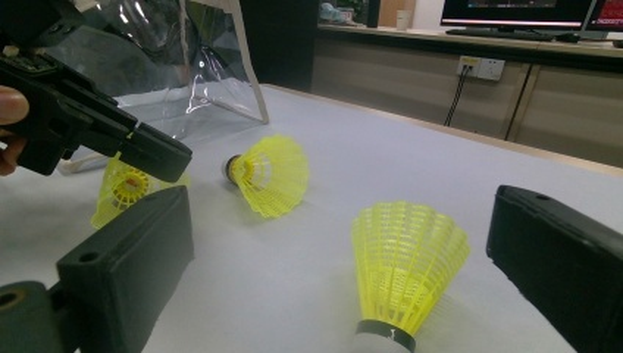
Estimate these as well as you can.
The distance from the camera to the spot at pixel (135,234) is 2.4 in.
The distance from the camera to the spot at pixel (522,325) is 6.9 in.
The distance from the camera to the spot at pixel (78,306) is 2.1 in.
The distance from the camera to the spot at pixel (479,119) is 56.4 in.
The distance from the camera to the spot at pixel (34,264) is 7.9 in.
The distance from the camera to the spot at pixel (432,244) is 6.3 in.
